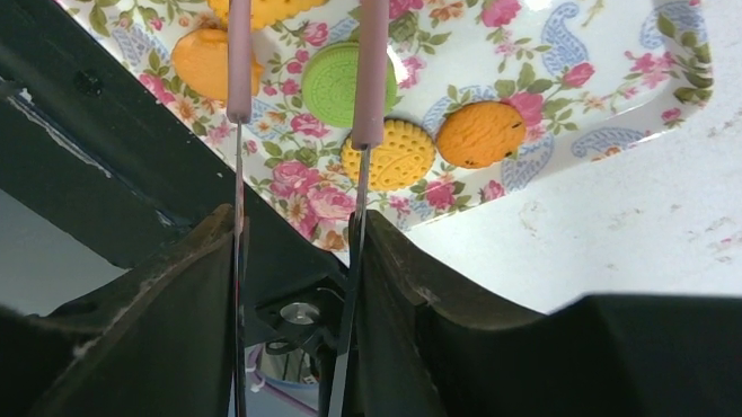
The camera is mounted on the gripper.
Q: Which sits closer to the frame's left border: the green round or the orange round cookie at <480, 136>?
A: The green round.
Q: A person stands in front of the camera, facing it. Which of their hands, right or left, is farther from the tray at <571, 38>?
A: Right.
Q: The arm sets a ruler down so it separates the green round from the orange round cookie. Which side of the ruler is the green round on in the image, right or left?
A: Left.
